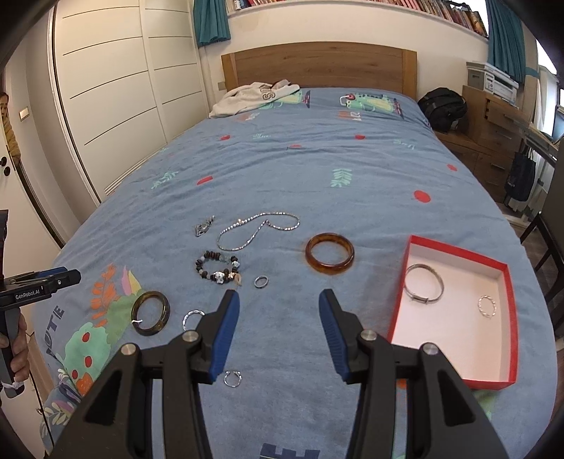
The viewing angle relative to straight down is 48 degrees.
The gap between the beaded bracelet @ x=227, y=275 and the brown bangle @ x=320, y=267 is 10.0 cm.
